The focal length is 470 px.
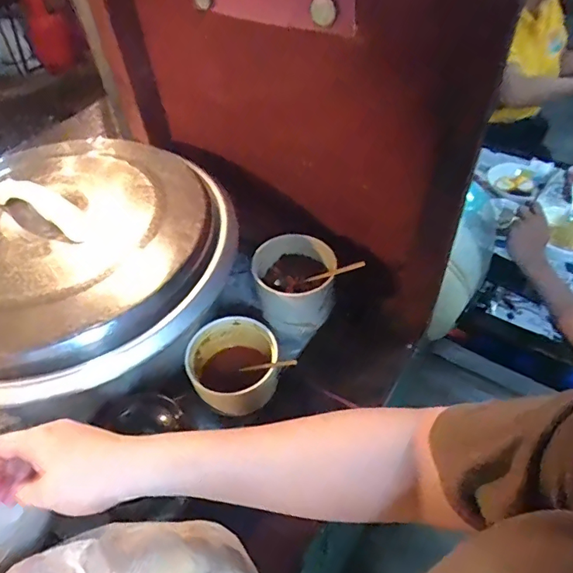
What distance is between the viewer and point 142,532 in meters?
0.397

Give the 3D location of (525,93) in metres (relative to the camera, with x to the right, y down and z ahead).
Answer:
(0.691, -0.559, 1.345)

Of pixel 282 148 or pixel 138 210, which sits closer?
pixel 138 210

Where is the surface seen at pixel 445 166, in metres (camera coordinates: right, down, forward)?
(0.224, -0.169, 0.655)

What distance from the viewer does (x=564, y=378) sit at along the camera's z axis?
0.880m

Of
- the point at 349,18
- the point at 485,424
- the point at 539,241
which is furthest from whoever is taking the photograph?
the point at 539,241

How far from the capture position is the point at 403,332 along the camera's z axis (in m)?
0.682

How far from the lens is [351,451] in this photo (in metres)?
0.369

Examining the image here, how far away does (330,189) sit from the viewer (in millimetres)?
693

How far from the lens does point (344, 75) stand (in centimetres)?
52.9

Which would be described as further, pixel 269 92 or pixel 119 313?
pixel 269 92

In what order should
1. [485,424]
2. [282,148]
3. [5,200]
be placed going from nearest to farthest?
[485,424] < [5,200] < [282,148]

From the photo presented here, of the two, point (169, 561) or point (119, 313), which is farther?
point (119, 313)

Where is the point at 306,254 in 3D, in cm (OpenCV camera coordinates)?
(2.8, -4.5, 64.9)

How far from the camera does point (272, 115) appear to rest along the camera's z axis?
0.594 meters

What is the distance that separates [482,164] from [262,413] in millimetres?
1123

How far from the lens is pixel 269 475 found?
37.3 cm

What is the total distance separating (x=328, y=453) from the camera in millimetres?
369

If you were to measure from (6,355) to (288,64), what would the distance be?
42.8 centimetres

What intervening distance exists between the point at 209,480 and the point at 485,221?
947mm

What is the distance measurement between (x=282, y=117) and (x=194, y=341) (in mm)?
303

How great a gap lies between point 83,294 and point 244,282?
10.55 inches

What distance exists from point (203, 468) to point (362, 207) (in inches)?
18.39
